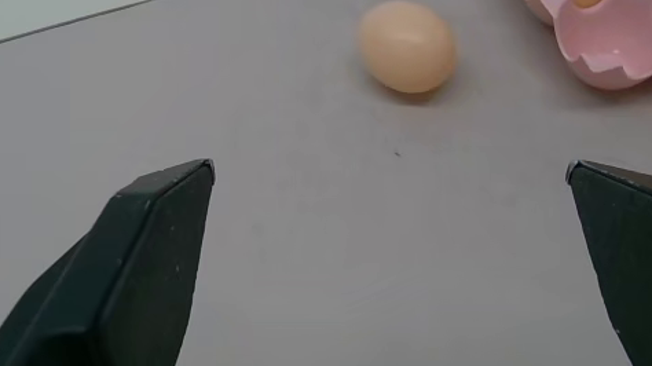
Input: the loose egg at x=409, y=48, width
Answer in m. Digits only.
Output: 0.042
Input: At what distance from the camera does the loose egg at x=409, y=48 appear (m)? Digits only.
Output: 0.230
